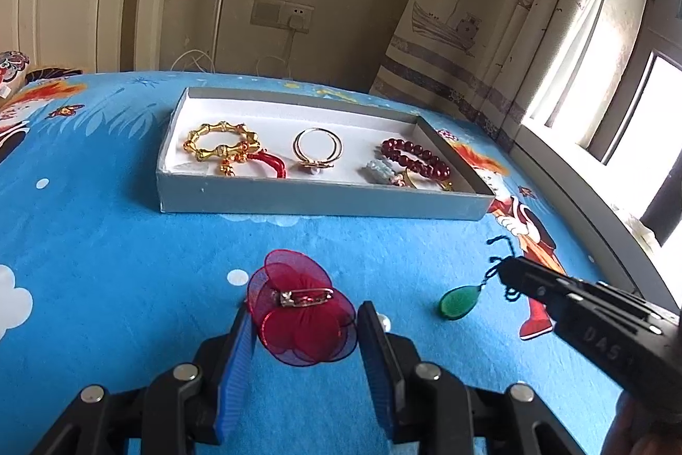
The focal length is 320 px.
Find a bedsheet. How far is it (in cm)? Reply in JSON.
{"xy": [100, 265], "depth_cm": 16.5}
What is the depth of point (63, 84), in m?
0.323
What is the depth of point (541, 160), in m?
0.413
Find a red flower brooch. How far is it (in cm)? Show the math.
Location: (304, 323)
Opposite edges: (261, 267), (337, 361)
Span in pixels = √((337 − 261)² + (361 − 267)²) = 121 px
Real span ≈ 4.6 cm
Distance from the camera = focal length × real span ÷ span in pixels = 320 × 4.6 ÷ 121 = 12.2 cm
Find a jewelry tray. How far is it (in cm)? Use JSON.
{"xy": [319, 208], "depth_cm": 23.3}
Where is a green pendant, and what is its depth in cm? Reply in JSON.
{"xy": [460, 303], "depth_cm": 18.6}
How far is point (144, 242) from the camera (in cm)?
18.6
